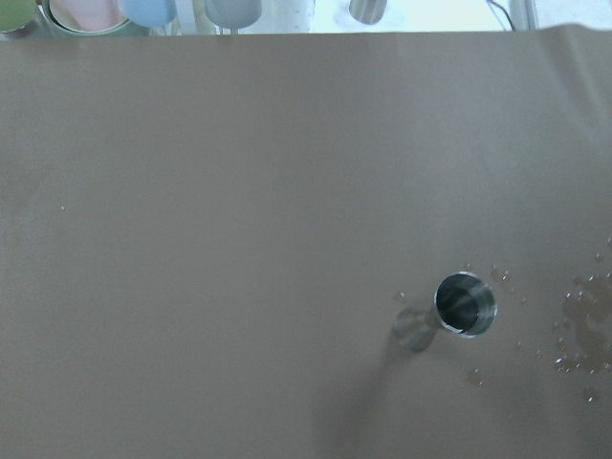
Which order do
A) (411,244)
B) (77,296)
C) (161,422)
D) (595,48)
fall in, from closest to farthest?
(161,422), (77,296), (411,244), (595,48)

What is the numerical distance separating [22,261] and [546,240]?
1.750ft

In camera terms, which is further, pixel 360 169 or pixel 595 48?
pixel 595 48

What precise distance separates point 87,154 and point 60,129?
4.4cm

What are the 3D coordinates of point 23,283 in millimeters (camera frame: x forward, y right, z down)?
(414, -264, 48)

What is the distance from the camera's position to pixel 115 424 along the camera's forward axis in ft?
1.242

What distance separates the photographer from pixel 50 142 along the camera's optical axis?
1.538ft

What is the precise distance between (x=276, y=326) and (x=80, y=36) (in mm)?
461

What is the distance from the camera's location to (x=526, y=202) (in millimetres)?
497

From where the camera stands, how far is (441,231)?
18.64 inches

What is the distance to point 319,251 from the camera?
1.485 ft

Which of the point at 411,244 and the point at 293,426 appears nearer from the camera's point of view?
the point at 293,426

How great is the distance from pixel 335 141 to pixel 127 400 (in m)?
0.333

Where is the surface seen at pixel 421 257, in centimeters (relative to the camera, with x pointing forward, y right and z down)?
(46.1, 11.9, 2.7)

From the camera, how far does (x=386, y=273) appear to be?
45.0 centimetres

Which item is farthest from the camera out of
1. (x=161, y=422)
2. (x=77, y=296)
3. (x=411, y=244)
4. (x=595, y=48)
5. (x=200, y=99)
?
(x=595, y=48)

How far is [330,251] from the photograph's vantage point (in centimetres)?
45.4

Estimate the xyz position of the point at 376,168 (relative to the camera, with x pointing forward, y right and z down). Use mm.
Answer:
(494, 77, -70)

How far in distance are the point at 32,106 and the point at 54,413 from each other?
32.1 centimetres

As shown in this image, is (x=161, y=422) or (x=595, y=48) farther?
(x=595, y=48)

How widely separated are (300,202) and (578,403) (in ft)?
1.091

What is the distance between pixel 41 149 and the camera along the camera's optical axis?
0.465 metres

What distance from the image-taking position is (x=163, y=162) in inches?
18.60
